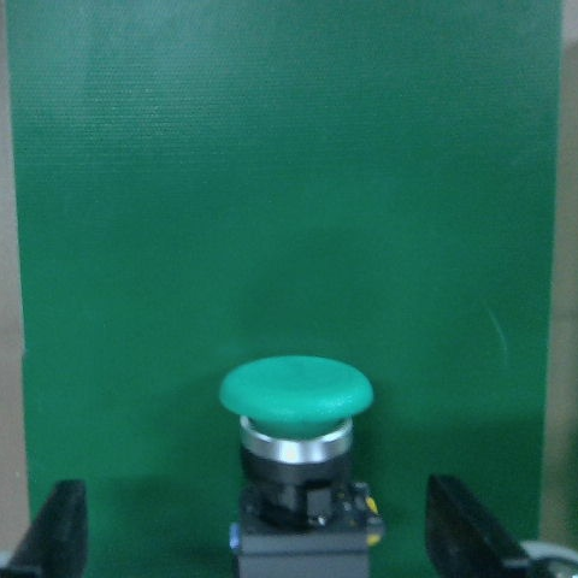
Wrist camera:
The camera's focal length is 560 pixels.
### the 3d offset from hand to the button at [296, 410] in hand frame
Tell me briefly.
Go 0.010 m to the right, 0.029 m up and 0.014 m back.

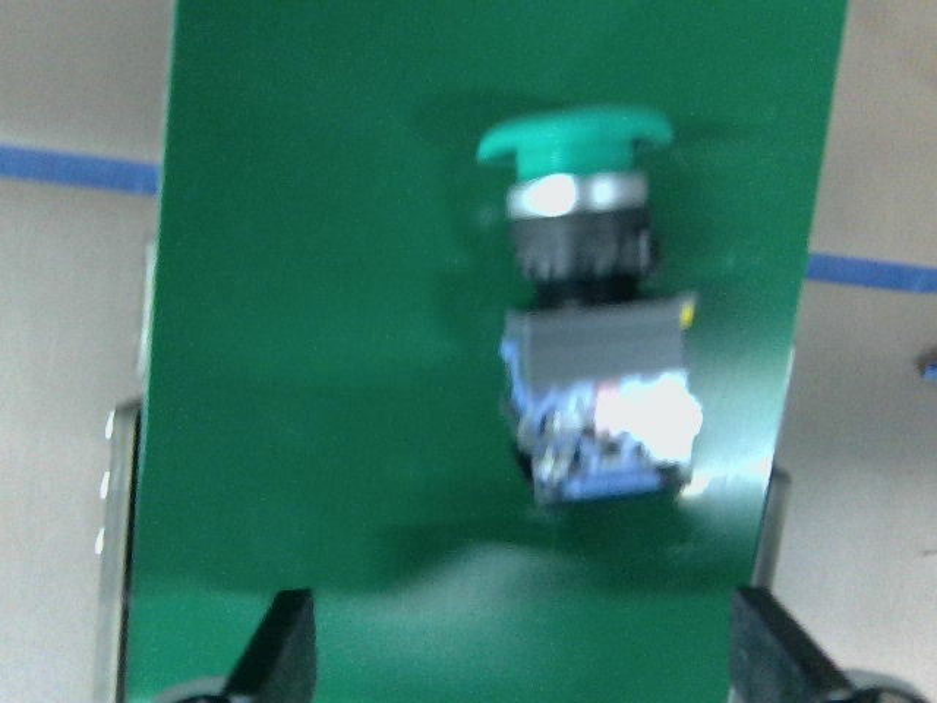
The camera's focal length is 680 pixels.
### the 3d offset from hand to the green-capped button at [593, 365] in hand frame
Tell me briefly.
Go 0.012 m to the right, 0.058 m up and 0.019 m back.

